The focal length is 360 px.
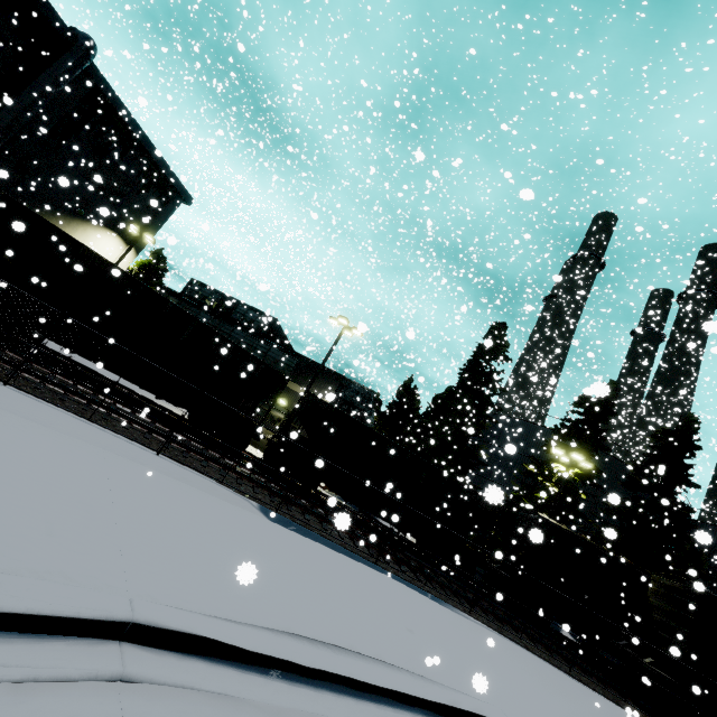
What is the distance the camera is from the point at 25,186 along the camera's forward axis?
75.9 ft

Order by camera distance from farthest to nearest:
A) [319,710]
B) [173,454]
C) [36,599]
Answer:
1. [173,454]
2. [319,710]
3. [36,599]

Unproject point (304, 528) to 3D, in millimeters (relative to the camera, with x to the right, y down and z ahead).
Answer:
(-1967, 6144, 12977)

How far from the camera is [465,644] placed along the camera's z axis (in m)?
8.80

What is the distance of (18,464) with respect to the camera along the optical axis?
16.9 ft

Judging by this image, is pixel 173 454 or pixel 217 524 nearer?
pixel 217 524

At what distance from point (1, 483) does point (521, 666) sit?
12.4 metres

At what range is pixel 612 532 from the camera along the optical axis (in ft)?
18.4

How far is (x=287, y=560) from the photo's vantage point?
295 inches

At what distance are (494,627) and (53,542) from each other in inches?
574

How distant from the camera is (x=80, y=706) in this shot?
2779 mm

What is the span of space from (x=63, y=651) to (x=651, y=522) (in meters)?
31.2

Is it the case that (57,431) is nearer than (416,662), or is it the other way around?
(416,662)

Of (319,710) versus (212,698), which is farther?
(319,710)

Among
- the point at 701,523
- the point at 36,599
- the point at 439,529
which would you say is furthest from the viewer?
the point at 701,523

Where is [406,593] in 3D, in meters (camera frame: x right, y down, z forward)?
(1.37, 6.77, 10.34)

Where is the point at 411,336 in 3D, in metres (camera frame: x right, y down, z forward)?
(0.65, -0.27, 4.38)

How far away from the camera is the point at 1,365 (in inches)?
382

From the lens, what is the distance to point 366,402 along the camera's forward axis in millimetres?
38031

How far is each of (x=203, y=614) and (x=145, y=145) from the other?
110 feet

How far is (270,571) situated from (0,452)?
4.57 m

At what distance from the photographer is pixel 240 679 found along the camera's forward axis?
152 inches

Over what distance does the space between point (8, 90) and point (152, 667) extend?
102 feet
